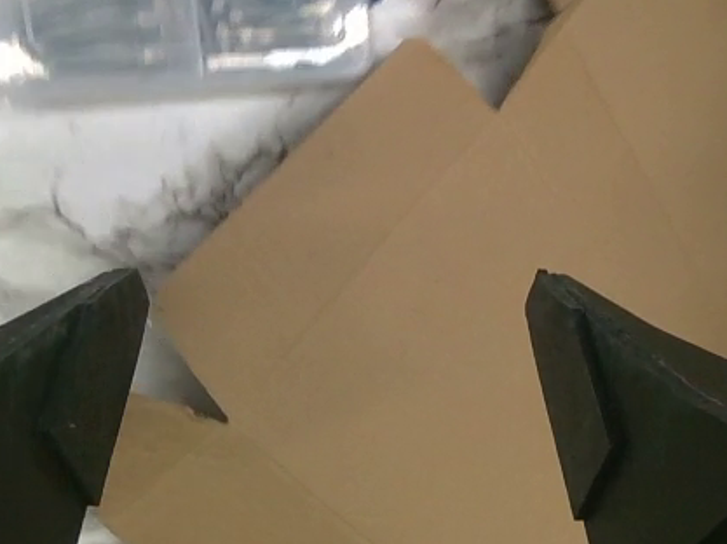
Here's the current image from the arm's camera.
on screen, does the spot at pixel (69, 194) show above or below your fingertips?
The spot at pixel (69, 194) appears above the fingertips in the shot.

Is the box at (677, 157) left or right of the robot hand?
I'd say right.

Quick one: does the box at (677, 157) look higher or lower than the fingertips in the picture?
In the picture, the box at (677, 157) appears higher than the fingertips.

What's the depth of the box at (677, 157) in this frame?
Close to 39.5 centimetres.

